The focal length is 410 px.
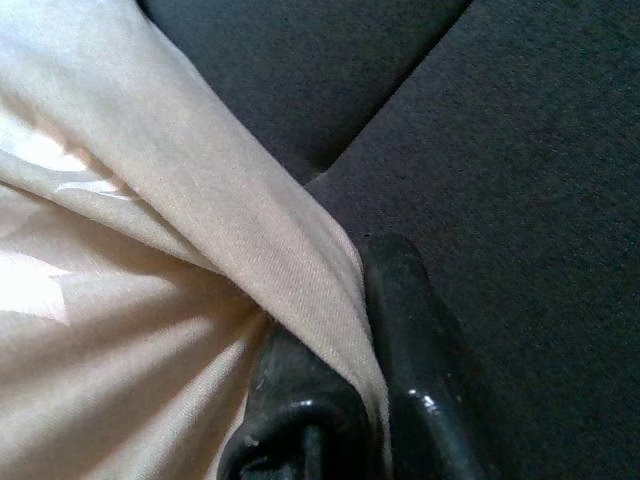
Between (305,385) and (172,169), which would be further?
(172,169)

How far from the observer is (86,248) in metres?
0.09

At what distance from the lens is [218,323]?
8.1 cm

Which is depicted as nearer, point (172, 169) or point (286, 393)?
point (286, 393)

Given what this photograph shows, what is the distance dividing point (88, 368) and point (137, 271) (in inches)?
0.78

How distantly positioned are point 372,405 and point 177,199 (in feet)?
0.15

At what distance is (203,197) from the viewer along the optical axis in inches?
2.81

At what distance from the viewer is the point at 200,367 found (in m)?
0.08

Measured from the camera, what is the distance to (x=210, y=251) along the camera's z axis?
6.7cm

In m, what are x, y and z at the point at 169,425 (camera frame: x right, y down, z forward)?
(-0.028, 0.035, 0.074)

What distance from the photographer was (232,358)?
0.08m

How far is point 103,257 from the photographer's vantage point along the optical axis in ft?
0.28

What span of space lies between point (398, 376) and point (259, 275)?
2.6cm

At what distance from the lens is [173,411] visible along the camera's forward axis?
7.5cm

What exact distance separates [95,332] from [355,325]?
5.0cm

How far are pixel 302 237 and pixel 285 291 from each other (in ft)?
0.04

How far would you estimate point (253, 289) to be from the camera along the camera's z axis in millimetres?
64

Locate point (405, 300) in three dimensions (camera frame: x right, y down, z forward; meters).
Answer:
(0.014, 0.010, 0.064)

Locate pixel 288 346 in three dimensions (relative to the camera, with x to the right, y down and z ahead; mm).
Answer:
(-5, 17, 61)
